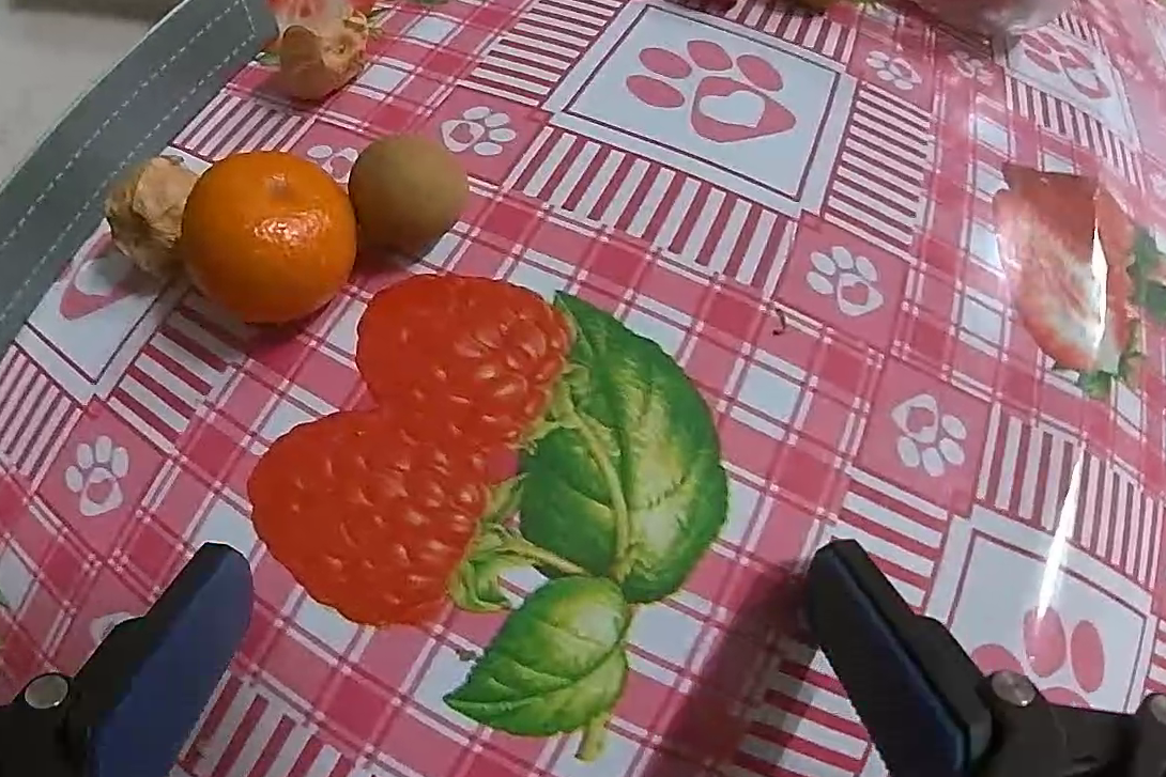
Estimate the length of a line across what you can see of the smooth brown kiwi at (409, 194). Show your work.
Physical size ≈ 2.7 cm
Opposite edges: (396, 134), (423, 254)
Apparent size = √((423 - 396)² + (254 - 134)²) = 123 px
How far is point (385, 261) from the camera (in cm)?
14.5
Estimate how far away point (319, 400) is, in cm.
13.1
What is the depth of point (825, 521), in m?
0.12
